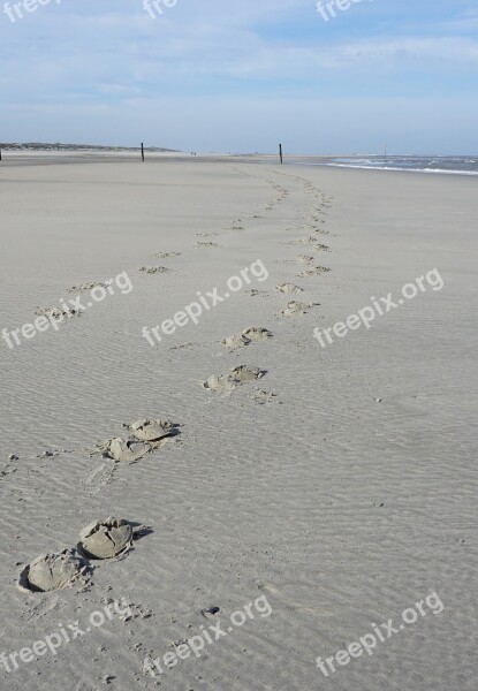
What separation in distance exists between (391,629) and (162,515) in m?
1.05

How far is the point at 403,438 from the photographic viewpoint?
362cm

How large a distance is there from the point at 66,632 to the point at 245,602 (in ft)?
1.96

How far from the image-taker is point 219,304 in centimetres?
655

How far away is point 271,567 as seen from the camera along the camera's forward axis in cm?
254

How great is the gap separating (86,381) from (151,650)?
2553 millimetres

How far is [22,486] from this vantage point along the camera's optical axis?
3125 millimetres

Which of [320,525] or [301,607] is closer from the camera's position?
[301,607]

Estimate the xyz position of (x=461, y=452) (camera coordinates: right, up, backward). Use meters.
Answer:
(1.11, -0.53, -3.45)

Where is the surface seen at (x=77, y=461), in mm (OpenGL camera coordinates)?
(-786, -565, -3369)

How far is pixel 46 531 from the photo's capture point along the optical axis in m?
2.77

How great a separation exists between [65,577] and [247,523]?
0.75 metres

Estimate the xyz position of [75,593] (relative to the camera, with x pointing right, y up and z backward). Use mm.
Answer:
(-569, -864, -2404)

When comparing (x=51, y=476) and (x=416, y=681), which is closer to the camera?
(x=416, y=681)

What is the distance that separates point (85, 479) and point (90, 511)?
308 millimetres

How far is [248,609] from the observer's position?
234cm

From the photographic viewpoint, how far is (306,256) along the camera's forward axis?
29.5ft

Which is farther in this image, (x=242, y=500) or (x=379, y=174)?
(x=379, y=174)

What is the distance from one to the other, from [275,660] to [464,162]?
60190 mm

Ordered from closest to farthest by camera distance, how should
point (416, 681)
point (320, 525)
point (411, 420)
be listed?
point (416, 681)
point (320, 525)
point (411, 420)

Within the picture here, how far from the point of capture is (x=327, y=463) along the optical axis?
334 centimetres

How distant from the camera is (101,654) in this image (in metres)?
2.15

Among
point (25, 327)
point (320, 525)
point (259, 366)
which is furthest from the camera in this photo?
point (25, 327)
